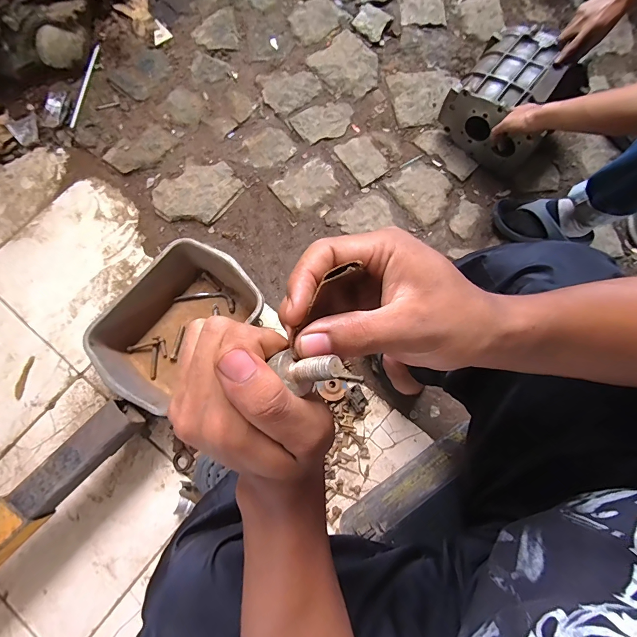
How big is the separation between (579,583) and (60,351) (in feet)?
3.176

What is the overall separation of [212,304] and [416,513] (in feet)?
1.988

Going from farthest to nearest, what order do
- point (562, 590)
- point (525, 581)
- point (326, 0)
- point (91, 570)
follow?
point (326, 0) → point (91, 570) → point (525, 581) → point (562, 590)

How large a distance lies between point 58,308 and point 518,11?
149.5 cm

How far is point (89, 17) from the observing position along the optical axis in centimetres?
95.8

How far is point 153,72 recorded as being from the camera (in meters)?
0.958

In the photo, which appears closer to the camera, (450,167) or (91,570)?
(91,570)

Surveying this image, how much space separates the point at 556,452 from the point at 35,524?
82.6 cm

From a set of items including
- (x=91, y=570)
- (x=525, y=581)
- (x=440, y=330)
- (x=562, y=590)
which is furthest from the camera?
(x=91, y=570)

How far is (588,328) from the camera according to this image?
0.723ft

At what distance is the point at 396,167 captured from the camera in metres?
0.922

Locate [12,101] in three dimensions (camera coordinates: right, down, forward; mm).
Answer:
(-801, -567, 917)

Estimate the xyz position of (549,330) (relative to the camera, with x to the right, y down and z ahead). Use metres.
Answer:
(0.138, 0.007, 0.210)

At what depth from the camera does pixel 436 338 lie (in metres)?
0.182

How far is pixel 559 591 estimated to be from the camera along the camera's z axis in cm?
29.6

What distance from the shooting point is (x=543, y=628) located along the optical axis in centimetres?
25.5

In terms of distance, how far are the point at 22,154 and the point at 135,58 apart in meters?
0.398

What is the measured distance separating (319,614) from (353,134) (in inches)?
39.01

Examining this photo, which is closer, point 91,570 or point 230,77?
point 91,570

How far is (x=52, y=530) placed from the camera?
72.4 centimetres

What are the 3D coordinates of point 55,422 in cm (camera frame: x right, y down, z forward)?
(-58.8, 23.2, 78.5)

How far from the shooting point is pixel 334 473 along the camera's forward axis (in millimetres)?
757

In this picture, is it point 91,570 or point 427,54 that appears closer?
point 91,570
